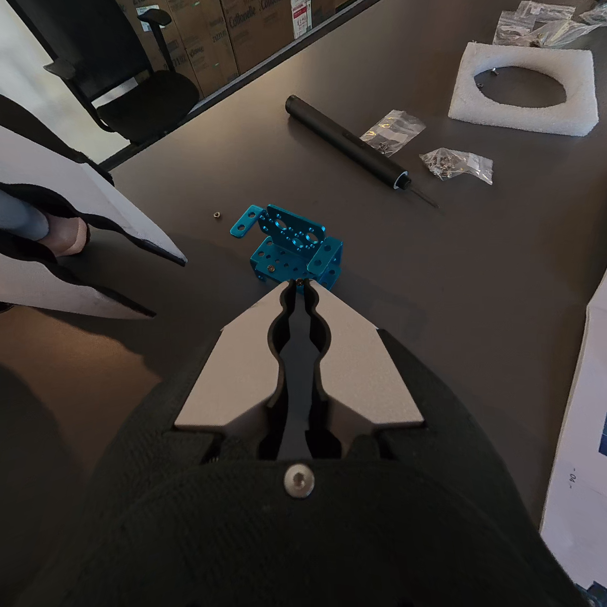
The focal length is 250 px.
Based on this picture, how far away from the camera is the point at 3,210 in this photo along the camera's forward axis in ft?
0.453

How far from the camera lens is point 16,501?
145 mm

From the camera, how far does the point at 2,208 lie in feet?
0.451

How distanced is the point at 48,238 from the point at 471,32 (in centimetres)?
49.2

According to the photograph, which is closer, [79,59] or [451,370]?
[451,370]

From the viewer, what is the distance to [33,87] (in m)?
1.441

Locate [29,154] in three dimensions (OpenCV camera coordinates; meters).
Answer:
(-0.128, -0.069, 0.119)

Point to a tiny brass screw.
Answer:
(299, 281)

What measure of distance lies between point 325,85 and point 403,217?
0.672 feet

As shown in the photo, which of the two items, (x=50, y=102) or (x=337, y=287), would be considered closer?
(x=337, y=287)

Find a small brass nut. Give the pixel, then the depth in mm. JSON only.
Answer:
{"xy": [216, 215], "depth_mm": 222}

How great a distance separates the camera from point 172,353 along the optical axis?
17.5cm

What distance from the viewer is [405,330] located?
0.168 metres

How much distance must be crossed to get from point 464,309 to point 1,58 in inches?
93.65

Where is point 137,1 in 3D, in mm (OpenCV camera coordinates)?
(-1034, -1880, 1585)

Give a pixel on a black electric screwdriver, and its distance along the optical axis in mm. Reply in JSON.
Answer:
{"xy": [348, 143], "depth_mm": 228}

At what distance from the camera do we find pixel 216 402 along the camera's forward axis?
0.228ft

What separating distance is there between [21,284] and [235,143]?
0.221 metres

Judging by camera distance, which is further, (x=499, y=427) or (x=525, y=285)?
(x=525, y=285)

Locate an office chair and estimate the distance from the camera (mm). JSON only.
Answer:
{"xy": [137, 95], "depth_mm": 1506}

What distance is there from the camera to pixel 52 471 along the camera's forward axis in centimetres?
15.0
